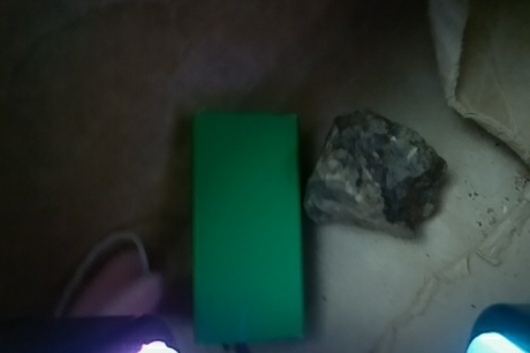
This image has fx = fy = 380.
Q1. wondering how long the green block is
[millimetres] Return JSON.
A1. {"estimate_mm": 60}

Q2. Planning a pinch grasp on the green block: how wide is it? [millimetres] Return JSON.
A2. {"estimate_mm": 28}

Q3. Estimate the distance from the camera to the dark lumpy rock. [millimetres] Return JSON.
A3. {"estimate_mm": 89}

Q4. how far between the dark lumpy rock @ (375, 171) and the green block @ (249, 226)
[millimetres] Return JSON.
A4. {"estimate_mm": 35}

